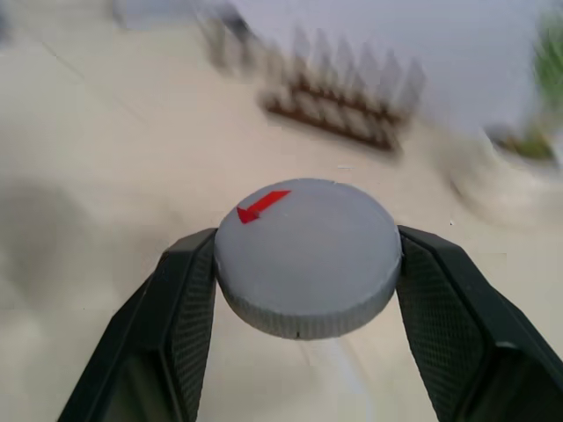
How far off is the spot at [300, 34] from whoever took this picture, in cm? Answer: around 66.1 centimetres
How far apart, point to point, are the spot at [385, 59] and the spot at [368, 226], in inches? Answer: around 22.2 inches
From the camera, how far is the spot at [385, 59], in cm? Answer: around 57.3 centimetres
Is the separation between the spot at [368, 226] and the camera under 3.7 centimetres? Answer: no
